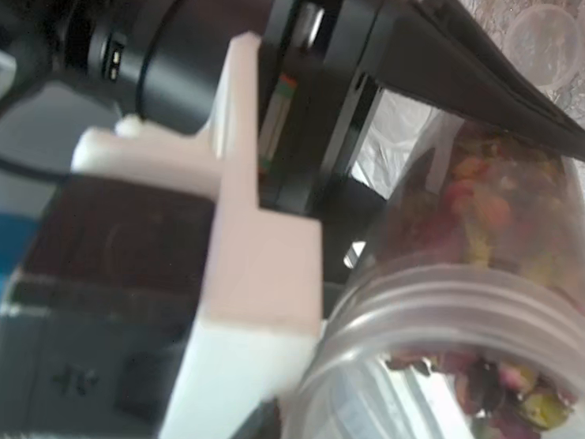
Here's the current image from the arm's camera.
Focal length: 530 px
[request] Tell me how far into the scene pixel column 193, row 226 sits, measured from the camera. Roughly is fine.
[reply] 112 millimetres
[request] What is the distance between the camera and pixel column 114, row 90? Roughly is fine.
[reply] 189 millimetres
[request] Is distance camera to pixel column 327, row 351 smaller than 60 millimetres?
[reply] no
